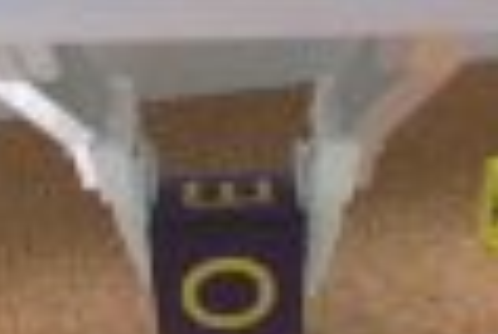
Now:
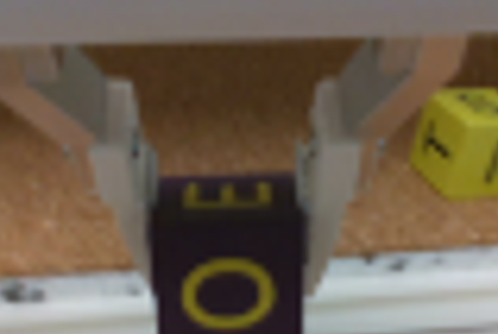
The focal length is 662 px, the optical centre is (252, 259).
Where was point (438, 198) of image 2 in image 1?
out of view
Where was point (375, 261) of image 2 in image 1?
out of view
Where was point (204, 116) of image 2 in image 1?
hidden
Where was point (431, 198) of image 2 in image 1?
out of view
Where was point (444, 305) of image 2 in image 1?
out of view
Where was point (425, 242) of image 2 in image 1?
out of view
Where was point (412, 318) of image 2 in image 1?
out of view
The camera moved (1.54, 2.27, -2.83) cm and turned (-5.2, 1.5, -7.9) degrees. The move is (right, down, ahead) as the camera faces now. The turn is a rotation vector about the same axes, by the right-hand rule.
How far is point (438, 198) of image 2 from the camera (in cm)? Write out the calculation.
Match in image 1: out of view, so can't triangulate
Estimated depth ≈ 28.1 cm
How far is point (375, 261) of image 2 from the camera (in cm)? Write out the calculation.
Match in image 1: out of view, so can't triangulate
Estimated depth ≈ 25.0 cm
